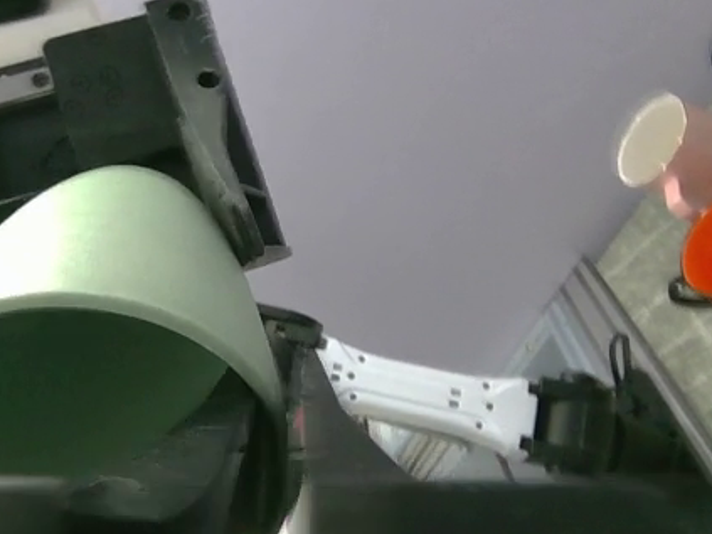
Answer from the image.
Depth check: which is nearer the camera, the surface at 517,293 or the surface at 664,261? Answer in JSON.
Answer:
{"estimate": "surface at 664,261"}
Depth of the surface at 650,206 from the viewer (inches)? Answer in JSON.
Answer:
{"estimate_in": 30}
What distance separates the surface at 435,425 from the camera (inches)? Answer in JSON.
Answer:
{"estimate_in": 23}
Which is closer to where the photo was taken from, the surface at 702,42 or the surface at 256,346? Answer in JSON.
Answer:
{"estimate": "surface at 256,346"}
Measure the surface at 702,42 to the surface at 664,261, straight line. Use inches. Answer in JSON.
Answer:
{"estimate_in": 9}
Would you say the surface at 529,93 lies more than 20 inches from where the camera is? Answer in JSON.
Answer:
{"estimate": true}
